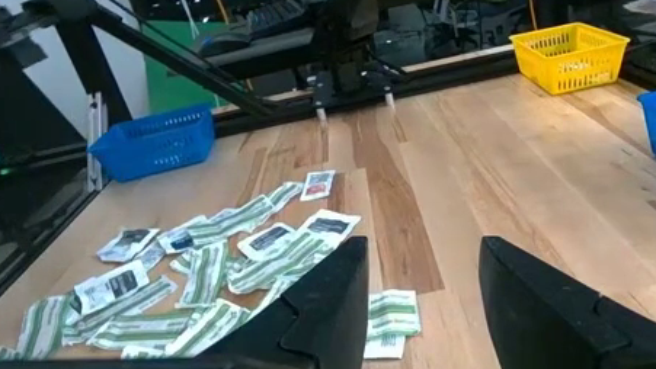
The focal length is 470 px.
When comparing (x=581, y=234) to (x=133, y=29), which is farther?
(x=133, y=29)

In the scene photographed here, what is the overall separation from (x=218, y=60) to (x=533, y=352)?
104.7 centimetres

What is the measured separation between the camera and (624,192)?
366 millimetres

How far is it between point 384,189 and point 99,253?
0.971 ft

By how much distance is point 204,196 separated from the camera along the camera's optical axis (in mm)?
575

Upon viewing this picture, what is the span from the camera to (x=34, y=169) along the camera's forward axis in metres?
0.799

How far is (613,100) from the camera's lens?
0.531 m

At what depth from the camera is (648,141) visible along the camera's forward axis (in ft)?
1.407

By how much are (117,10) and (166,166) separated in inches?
9.25

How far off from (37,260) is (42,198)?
187 millimetres

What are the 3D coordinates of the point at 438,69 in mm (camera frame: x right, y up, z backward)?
(187, 194, -776)

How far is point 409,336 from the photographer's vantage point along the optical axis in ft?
0.968

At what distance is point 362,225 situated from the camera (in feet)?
1.403

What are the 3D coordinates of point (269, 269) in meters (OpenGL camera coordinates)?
(-0.046, -0.070, -0.399)

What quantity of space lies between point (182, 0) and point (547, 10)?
2.559 metres

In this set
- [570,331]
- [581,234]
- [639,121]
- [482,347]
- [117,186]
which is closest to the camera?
[570,331]

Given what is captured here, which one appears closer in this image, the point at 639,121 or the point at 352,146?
the point at 639,121

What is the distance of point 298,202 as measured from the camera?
0.501 metres

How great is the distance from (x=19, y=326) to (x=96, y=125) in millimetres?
355

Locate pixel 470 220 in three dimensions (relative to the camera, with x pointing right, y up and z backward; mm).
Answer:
(121, -30, -391)

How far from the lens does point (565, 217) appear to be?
0.360 meters

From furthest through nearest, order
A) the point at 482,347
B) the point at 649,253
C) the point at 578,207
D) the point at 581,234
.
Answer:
the point at 578,207 > the point at 581,234 > the point at 649,253 > the point at 482,347
